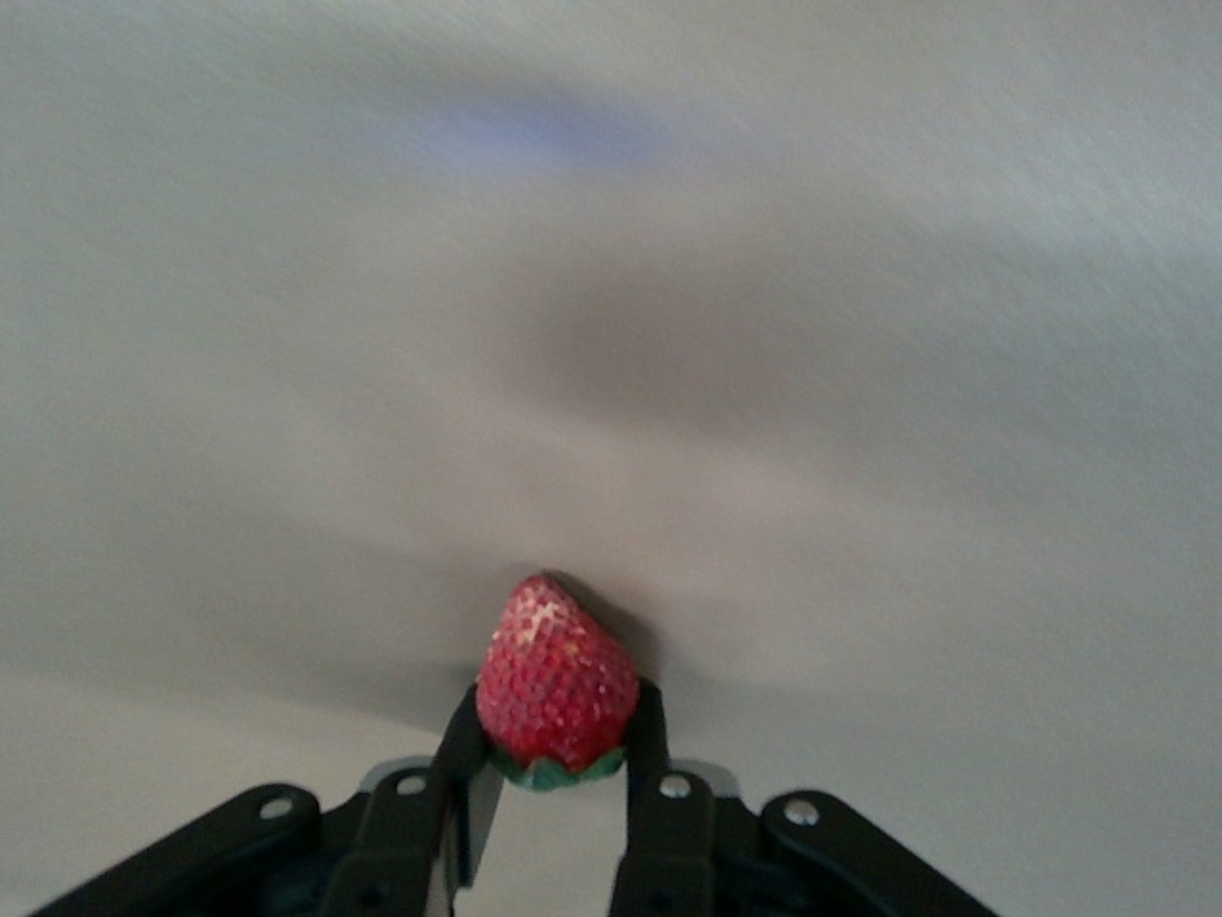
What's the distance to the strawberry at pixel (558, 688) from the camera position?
Around 12.8 cm.
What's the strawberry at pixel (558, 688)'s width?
Around 2.9 cm.
